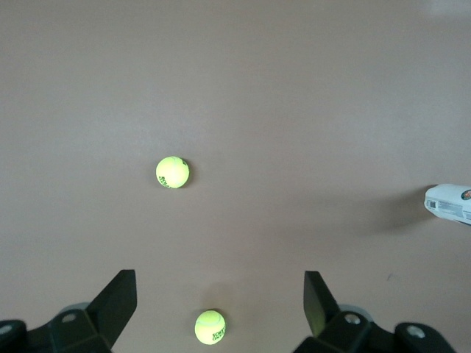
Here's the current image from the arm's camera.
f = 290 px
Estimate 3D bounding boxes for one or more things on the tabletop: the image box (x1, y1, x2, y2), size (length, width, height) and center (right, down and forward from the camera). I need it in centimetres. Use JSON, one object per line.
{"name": "yellow tennis ball", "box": [156, 157, 189, 188], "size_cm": [6.2, 6.2, 5.7], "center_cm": [-13.1, -1.1, 61.6]}
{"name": "yellow tennis ball", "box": [195, 310, 226, 345], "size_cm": [6.3, 6.1, 6.2], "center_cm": [-5.5, 33.1, 63.5]}

